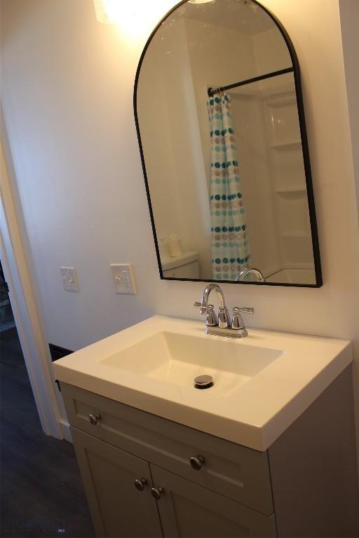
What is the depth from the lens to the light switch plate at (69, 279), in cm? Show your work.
Edges: (67, 266), (71, 291)
Physical size across the line of sight ≈ 12.3 cm
Apparent size = √((71 - 67)² + (291 - 266)²) = 25 px
Focal length ≈ 460 px
Distance from the camera = focal length × physical size / apparent size = 460 × 12.3 / 25 = 226.3 cm
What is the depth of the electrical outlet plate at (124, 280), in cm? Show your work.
Edges: (120, 263), (126, 294)
Physical size across the line of sight ≈ 13.2 cm
Apparent size = √((126 - 120)² + (294 - 263)²) = 32 px
Distance from the camera = focal length × physical size / apparent size = 460 × 13.2 / 32 = 189.8 cm
